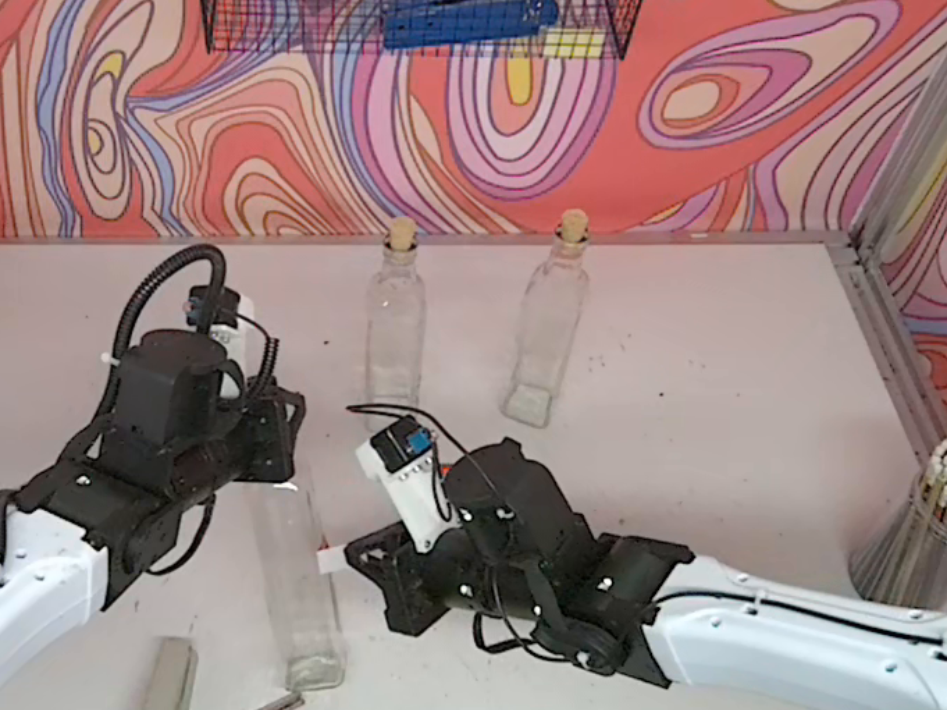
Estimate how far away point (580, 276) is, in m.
0.928
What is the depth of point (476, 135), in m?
1.166
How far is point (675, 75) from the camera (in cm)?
109.9
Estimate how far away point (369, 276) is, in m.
0.924
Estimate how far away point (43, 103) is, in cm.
111.7
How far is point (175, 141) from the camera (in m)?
1.164
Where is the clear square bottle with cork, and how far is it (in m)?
(554, 319), 0.939 m
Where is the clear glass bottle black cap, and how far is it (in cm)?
(281, 533), 83.0 cm
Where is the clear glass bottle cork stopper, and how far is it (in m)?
(395, 279), 0.902 m
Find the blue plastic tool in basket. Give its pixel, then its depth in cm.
(504, 11), 91.6 cm
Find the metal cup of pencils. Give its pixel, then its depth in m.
(943, 539), 0.836 m
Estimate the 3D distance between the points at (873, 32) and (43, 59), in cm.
86.9
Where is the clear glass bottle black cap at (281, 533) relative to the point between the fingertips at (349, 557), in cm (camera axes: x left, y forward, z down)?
5.5, 0.4, -1.8
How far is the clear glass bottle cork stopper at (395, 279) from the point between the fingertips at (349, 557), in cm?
24.6
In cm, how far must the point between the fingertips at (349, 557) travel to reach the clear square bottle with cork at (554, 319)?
29.4
